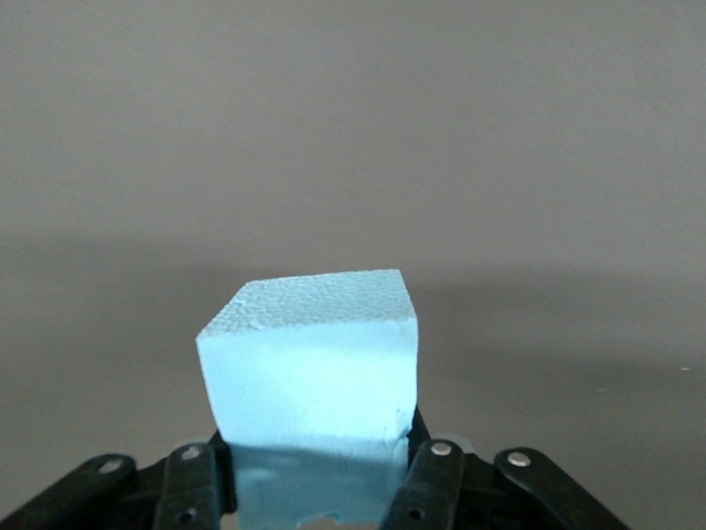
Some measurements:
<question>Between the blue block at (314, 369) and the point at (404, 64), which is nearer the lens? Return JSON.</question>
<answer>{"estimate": "blue block at (314, 369)"}</answer>
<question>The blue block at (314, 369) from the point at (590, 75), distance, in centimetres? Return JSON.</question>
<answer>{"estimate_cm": 26.2}</answer>
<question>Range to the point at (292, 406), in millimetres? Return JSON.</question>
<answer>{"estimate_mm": 120}</answer>
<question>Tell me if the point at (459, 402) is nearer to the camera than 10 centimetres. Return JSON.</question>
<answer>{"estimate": false}</answer>
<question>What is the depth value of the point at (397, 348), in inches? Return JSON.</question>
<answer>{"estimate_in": 4.5}</answer>
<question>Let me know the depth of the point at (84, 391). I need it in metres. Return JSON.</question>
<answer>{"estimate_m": 0.333}</answer>
